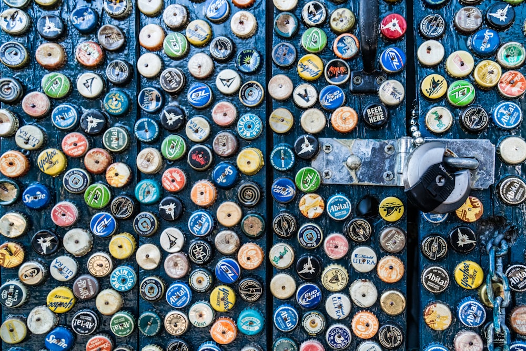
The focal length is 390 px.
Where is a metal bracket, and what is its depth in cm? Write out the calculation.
Pixel: (393, 160)
Endpoints: (311, 163), (494, 159)
Size in the image = sqrt((494 - 311)^2 + (163 - 159)^2) = 183 px
Real size: about 19.9 cm
Distance from the camera = focal length * real size / size in the image = 390 * 19.9 / 183 = 42.4 cm
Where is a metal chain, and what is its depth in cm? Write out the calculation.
Pixel: (415, 126)
Endpoints: (413, 101), (417, 146)
Size in the image = sqrt((417 - 413)^2 + (146 - 101)^2) = 45 px
Real size: about 4.9 cm
Distance from the camera = focal length * real size / size in the image = 390 * 4.9 / 45 = 42.5 cm
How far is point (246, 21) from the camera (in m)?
0.43
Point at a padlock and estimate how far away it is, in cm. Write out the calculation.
Pixel: (437, 178)
Endpoints: (411, 152), (463, 202)
Size in the image = sqrt((463 - 411)^2 + (202 - 152)^2) = 72 px
Real size: about 7.1 cm
Distance from the camera = focal length * real size / size in the image = 390 * 7.1 / 72 = 38.5 cm
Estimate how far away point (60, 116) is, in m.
0.45
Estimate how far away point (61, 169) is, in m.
0.46
